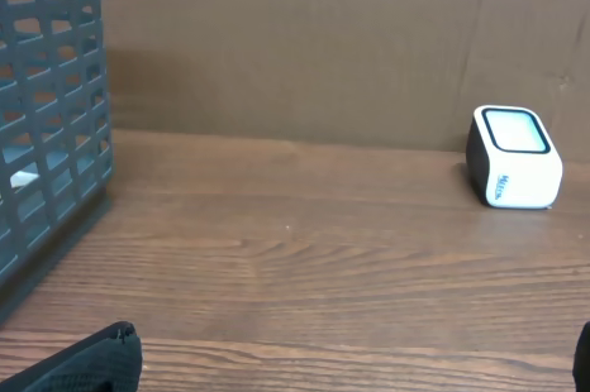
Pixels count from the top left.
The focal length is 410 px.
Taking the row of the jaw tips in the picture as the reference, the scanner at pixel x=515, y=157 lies above it.
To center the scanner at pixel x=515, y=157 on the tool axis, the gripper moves 189 mm to the right and 91 mm down.
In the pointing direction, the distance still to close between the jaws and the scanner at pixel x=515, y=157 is 372 mm.
